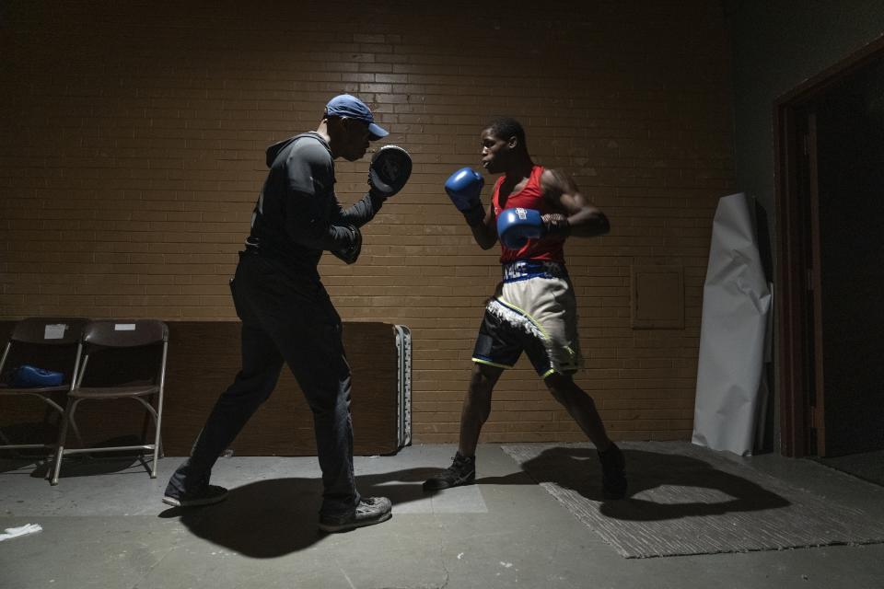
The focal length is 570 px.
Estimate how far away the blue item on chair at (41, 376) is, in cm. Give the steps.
Endpoints: (11, 376), (64, 376)
Physical span: about 29.4 cm
Span in pixels = 64 - 11 = 53 px
Distance from the camera = focal length * physical span / span in pixels = 570 * 29.4 / 53 = 316.2 cm
